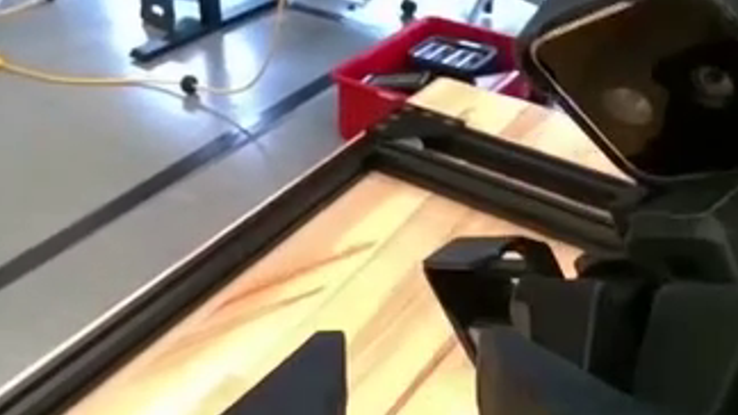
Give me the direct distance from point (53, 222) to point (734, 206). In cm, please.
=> Roughly 199.9 centimeters
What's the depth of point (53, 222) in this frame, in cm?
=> Roughly 191.5 centimeters
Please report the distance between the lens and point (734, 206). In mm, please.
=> Roughly 132 millimeters
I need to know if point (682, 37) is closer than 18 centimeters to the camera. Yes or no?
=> Yes
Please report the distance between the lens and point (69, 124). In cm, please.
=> Roughly 235.4 centimeters
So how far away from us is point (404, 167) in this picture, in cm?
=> Roughly 58.6 centimeters
